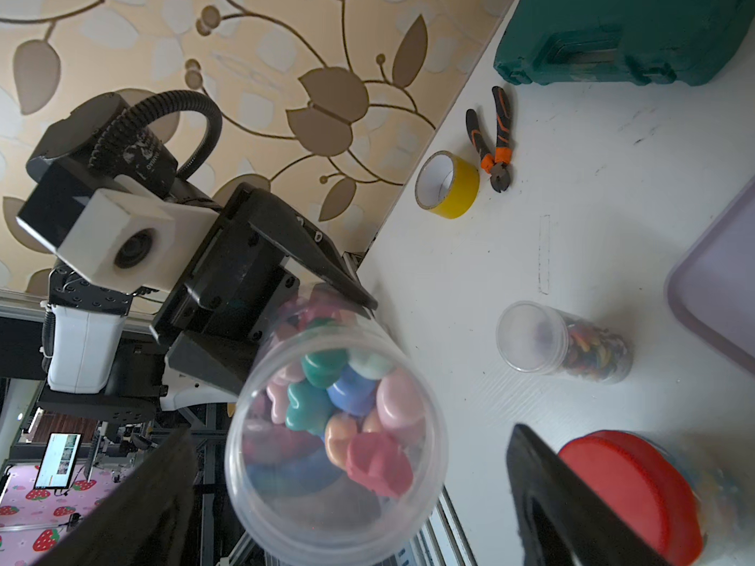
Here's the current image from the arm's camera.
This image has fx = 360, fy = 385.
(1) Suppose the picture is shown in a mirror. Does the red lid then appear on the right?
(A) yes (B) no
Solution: B
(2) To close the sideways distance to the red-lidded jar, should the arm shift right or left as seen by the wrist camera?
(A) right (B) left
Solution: A
